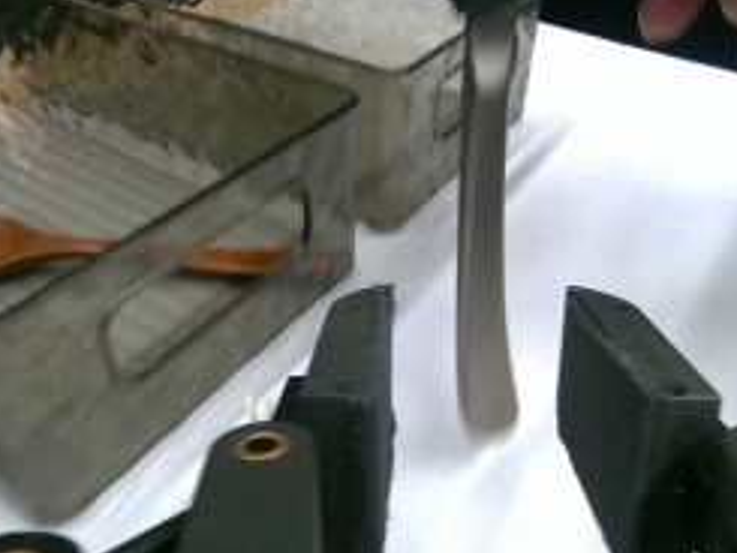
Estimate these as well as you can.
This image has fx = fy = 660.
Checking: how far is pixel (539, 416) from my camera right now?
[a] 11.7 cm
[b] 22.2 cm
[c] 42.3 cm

[b]

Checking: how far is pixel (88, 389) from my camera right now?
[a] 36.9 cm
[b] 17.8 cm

[b]

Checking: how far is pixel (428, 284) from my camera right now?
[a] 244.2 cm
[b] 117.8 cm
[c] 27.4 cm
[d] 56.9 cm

[c]

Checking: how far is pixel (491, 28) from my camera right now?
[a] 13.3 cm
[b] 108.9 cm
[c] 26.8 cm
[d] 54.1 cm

[a]

